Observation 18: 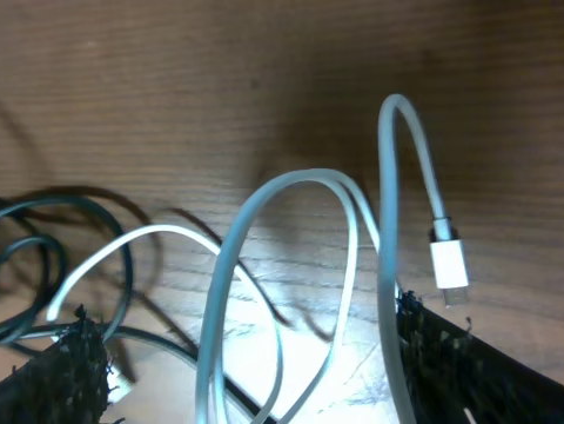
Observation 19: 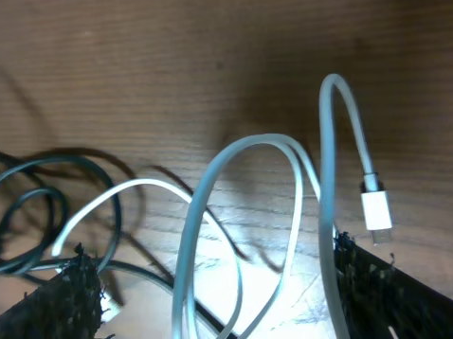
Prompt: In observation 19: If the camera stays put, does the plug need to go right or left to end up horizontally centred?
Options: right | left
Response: left

